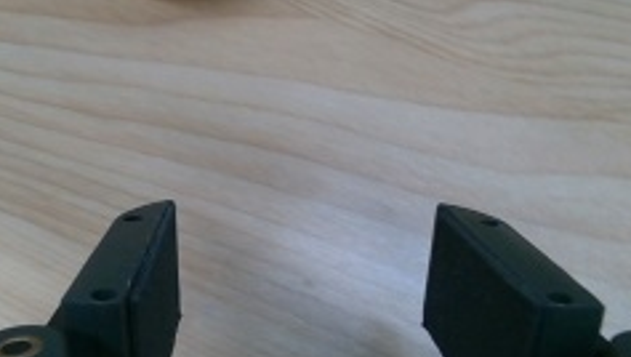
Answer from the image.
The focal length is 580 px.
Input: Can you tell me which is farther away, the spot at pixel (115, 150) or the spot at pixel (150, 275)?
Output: spot at pixel (115, 150)
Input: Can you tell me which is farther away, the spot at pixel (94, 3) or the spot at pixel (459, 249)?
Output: spot at pixel (94, 3)
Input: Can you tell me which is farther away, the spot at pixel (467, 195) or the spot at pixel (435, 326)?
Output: spot at pixel (467, 195)
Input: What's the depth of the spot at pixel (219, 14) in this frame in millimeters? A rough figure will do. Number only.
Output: 163
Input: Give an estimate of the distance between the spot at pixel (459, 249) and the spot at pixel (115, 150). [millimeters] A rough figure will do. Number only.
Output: 89
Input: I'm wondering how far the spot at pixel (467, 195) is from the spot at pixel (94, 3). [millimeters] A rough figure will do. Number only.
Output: 115
